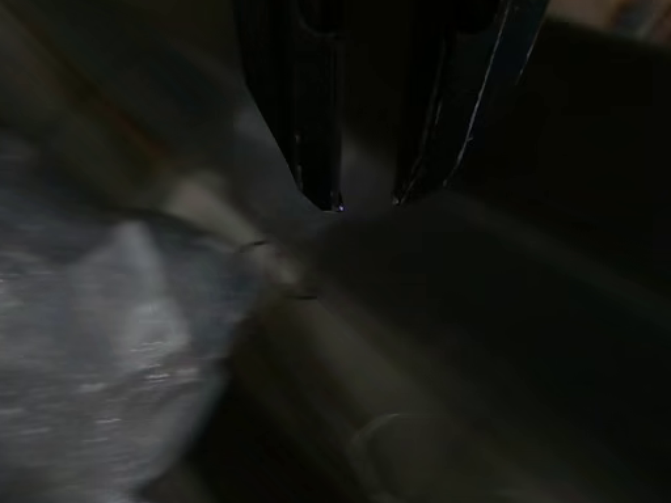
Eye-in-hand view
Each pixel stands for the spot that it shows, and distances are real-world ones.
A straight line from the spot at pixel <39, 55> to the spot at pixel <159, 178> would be 10.3 in long.
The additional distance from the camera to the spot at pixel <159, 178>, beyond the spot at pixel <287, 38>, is 31.1 in.
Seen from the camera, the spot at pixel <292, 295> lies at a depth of 28.5 in.
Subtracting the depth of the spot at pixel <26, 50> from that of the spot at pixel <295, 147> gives -28.0 in.
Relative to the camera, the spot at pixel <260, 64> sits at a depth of 3.0 in.
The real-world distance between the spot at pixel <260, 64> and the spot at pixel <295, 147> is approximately 0.6 in.
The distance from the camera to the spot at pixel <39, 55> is 31.7 in.
